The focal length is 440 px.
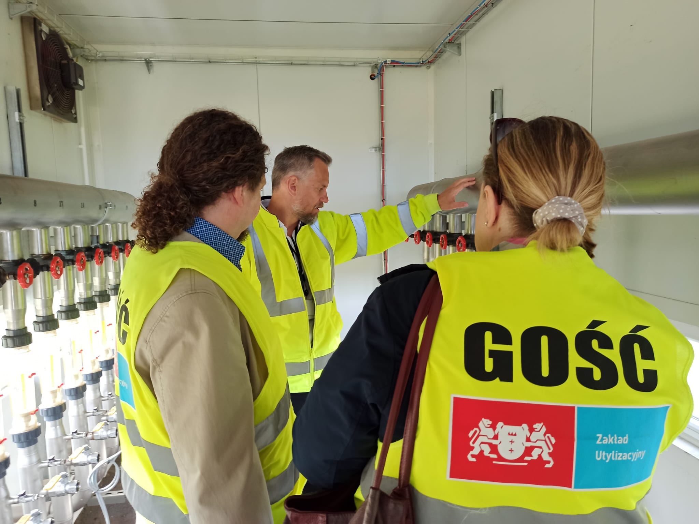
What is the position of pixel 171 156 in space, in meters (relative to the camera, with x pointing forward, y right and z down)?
(0.91, -0.37, -0.22)

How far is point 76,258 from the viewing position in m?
1.71

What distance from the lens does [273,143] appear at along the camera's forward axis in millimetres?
2768

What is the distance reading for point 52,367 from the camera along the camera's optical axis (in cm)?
173

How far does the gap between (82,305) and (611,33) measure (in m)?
2.19

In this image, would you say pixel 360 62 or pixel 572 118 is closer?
pixel 572 118

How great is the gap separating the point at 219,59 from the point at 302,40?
1.71 ft

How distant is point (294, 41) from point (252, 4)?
21.6 inches

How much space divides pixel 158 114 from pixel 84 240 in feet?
3.83

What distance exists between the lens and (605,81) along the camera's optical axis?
4.43 feet

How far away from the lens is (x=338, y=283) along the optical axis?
9.70 ft

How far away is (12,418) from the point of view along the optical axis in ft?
5.98

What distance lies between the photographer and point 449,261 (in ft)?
2.06

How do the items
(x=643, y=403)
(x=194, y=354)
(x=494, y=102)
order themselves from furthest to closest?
(x=494, y=102), (x=194, y=354), (x=643, y=403)

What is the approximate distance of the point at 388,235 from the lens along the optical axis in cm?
196

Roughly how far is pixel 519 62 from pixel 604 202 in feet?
4.46

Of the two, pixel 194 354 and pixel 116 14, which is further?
pixel 116 14

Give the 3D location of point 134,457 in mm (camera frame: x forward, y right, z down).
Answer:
(920, -453, 413)

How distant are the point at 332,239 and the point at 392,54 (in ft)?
5.11

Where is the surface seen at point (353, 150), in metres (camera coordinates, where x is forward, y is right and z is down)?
(2.84, 0.03, -0.73)

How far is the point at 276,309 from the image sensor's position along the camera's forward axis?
1607 mm

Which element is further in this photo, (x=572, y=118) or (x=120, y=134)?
(x=120, y=134)

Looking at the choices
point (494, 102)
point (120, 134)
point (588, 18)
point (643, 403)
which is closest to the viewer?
point (643, 403)
